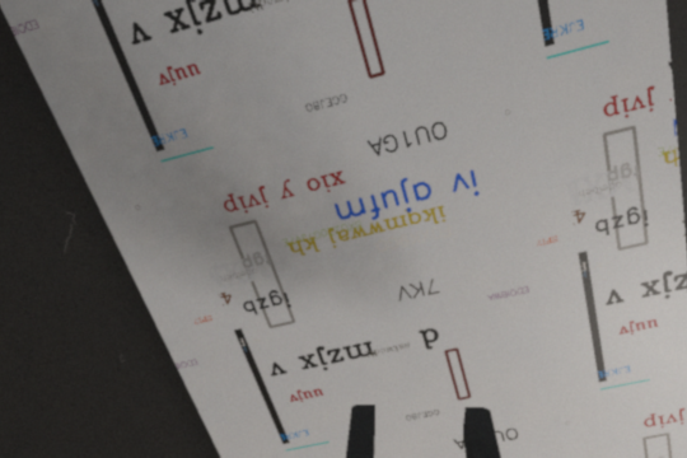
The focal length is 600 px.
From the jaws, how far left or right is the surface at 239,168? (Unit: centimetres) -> 5.0 centimetres to the left
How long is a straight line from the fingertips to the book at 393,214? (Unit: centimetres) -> Approx. 5.5 centimetres
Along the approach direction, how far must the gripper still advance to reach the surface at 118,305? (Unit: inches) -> Approx. 2.5 inches
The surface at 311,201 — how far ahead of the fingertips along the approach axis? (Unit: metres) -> Approx. 0.040 metres
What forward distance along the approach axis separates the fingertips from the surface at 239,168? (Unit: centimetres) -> Approx. 4.1 centimetres
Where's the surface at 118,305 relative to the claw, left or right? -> Left
